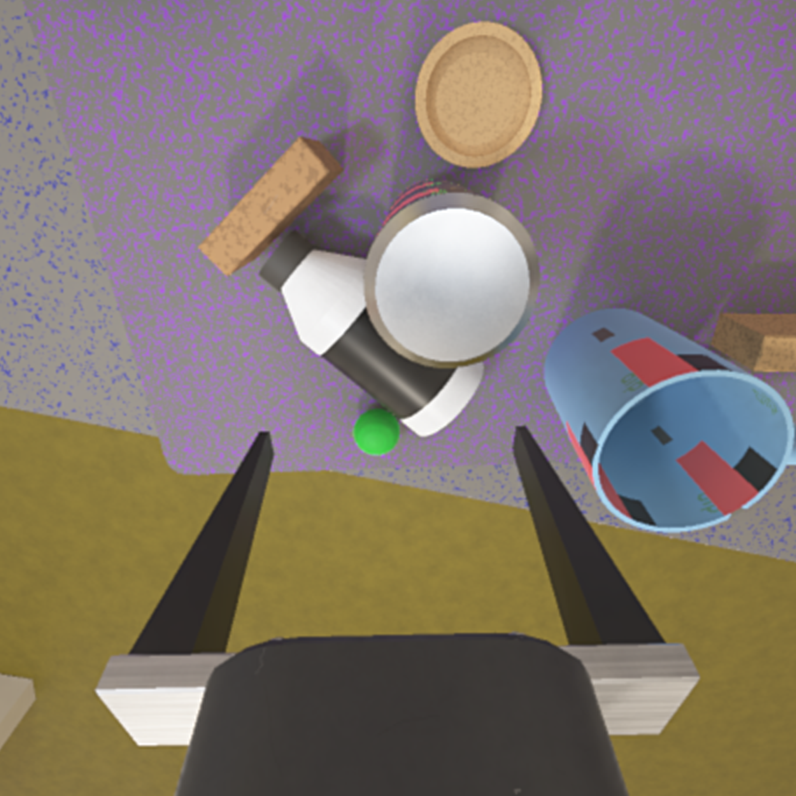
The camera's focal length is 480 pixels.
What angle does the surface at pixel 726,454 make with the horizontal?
Approximately 88 deg
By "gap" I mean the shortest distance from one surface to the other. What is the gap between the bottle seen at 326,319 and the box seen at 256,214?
Approximately 5 millimeters
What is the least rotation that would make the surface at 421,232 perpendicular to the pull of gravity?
Approximately 0 deg
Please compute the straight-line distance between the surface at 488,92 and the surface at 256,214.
Approximately 127 millimeters
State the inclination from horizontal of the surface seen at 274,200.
Approximately 0 deg
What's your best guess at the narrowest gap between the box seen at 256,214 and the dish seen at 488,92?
Approximately 43 millimeters
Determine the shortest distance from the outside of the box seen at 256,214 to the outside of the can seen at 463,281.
Approximately 31 millimeters
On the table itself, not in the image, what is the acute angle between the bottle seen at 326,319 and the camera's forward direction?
Approximately 52 deg
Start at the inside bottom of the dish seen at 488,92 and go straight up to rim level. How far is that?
Approximately 8 millimeters
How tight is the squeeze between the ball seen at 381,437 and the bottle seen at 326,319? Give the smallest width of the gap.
Approximately 11 millimeters
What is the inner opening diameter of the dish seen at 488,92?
Approximately 50 millimeters
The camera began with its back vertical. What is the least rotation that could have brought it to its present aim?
Approximately 64 deg
